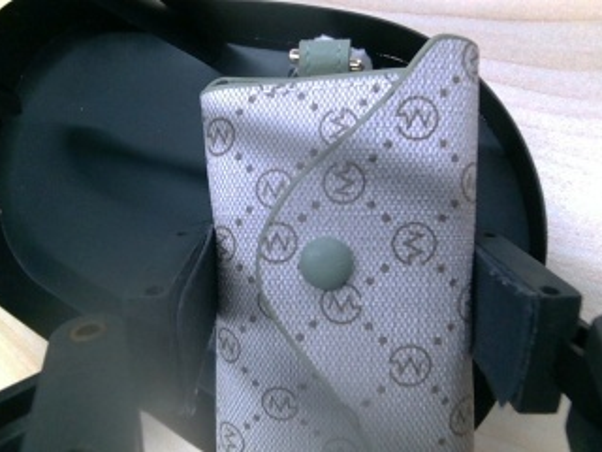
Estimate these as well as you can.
The tray floor at x=76, y=161 and pixel x=426, y=315 are 8.1 inches apart.
In camera coordinates, pixel x=348, y=322 has a depth of 3.2 inches.
In the comparison between the tray floor at x=76, y=161 and the grey patterned pouch at x=347, y=189, the closer to the camera is the grey patterned pouch.
In camera coordinates, pixel x=448, y=191 has a depth of 2.9 inches.
Between the grey patterned pouch at x=347, y=189 and pixel x=283, y=428, the distance is 2.1 inches.
The z-distance from the camera to pixel x=29, y=219 is 9.2 inches.
Of pixel x=271, y=61 and pixel x=283, y=428, nearest the camera position is pixel x=283, y=428.
The extra depth of pixel x=89, y=226 over pixel x=426, y=315 is 5.2 inches.
